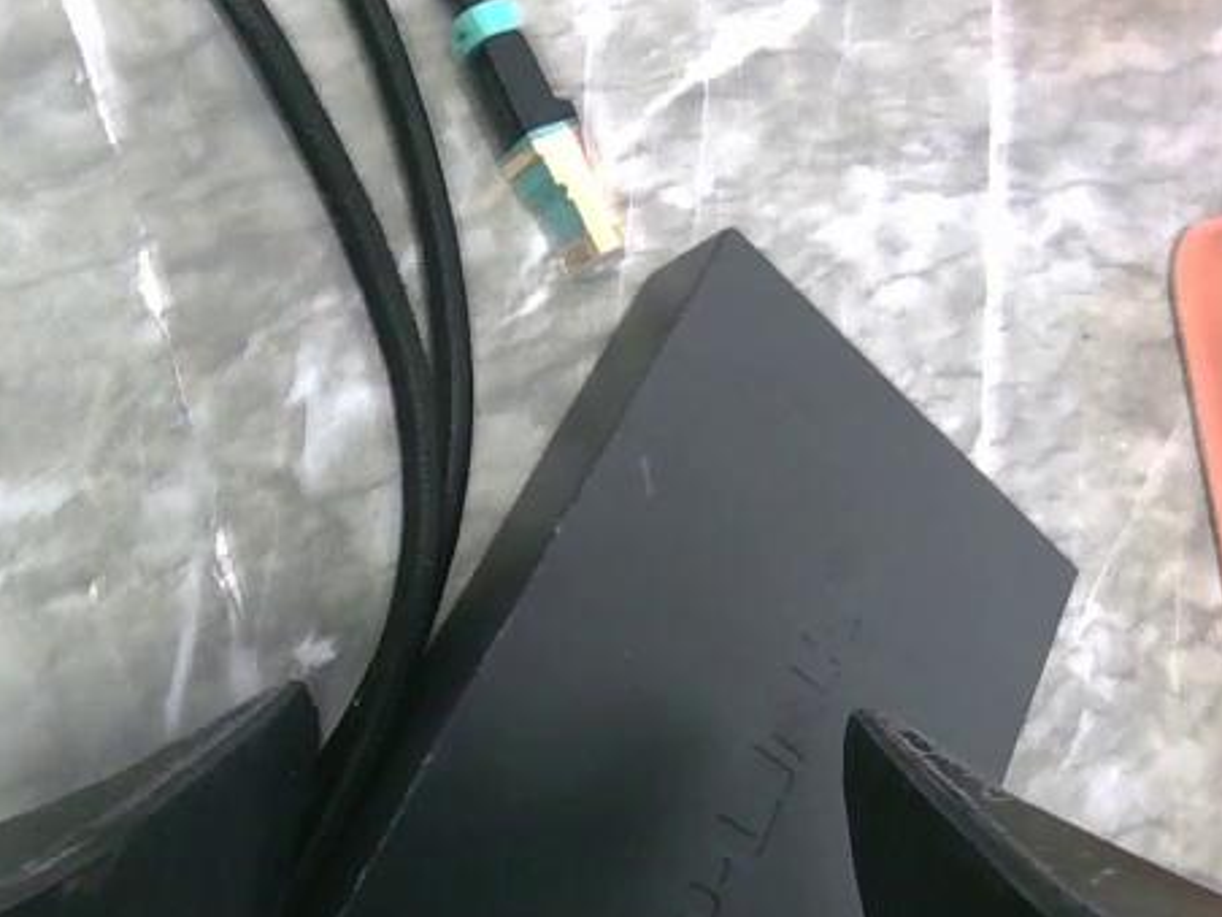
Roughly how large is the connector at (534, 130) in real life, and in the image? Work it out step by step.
Physical size ≈ 4.5 cm
Endpoints: (480, 3), (593, 266)
Apparent size = √((593 - 480)² + (266 - 3)²) = 286 px
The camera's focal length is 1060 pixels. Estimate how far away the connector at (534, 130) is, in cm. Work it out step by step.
Distance from the camera = focal length × physical size / apparent size = 1060 × 4.5 / 286 = 16.7 cm
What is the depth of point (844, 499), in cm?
17.8
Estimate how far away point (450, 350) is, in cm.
16.9
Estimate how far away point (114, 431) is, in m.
0.145
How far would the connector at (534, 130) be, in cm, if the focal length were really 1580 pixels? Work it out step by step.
Distance from the camera = focal length × physical size / apparent size = 1580 × 4.5 / 286 = 24.9 cm
